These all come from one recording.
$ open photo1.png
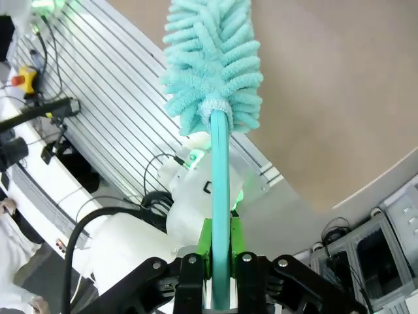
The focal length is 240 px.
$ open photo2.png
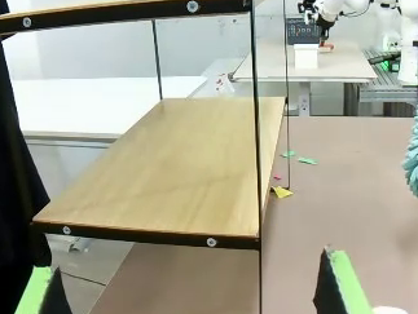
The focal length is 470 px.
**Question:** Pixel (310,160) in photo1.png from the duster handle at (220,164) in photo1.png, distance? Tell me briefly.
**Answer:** Roughly 33.5cm.

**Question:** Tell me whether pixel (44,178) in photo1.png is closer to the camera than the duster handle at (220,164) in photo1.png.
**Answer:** no

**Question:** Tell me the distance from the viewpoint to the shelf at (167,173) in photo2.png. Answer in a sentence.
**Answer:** I'd estimate 47.3cm.

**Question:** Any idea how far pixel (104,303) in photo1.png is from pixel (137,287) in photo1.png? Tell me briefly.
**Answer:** Roughly 1.7cm.

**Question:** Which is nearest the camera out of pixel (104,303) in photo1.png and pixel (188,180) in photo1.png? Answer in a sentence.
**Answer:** Pixel (104,303) in photo1.png is nearer.

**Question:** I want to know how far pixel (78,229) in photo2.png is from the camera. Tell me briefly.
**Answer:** About 38.5cm.

